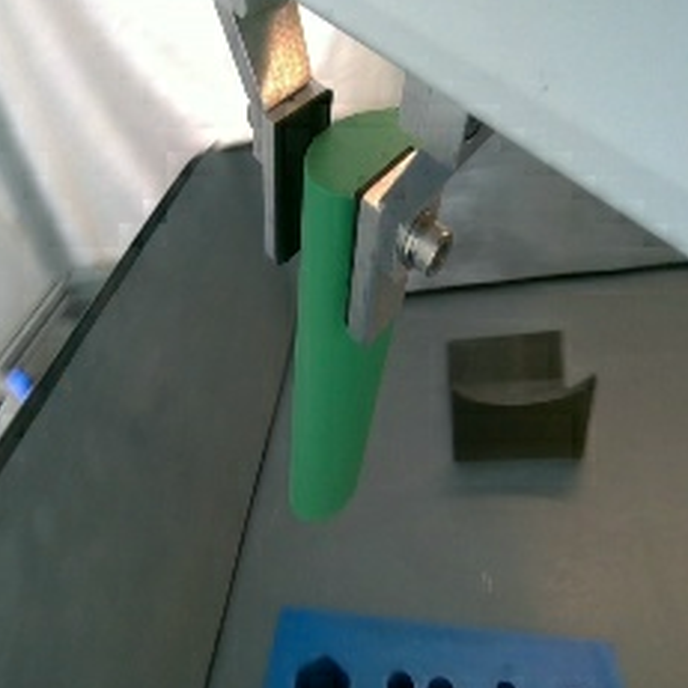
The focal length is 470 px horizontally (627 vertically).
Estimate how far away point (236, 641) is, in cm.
41.3
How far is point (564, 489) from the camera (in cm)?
42.6
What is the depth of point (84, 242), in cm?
96.7
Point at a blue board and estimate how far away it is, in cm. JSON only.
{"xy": [332, 680], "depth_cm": 34.8}
